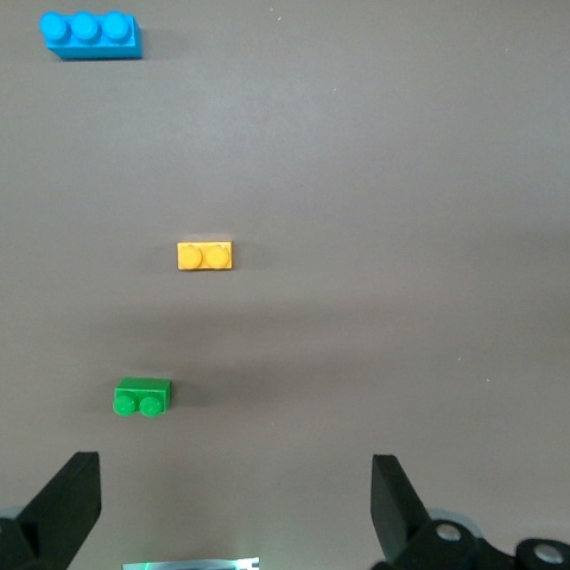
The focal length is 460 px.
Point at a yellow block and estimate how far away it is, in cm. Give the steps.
Pixel: (196, 255)
Opposite edges: (178, 256), (232, 256)
Apparent size = 232 − 178 = 54 px
True size ≈ 6.2 cm
Depth = focal length × true size / apparent size = 460 × 6.2 / 54 = 52.8 cm
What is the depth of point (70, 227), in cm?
56.3
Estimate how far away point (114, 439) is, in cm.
62.0
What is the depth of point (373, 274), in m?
0.594
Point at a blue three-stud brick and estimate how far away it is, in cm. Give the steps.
Pixel: (80, 36)
Opposite edges: (43, 35), (140, 35)
Apparent size = 140 − 43 = 97 px
True size ≈ 9.9 cm
Depth = focal length × true size / apparent size = 460 × 9.9 / 97 = 46.9 cm
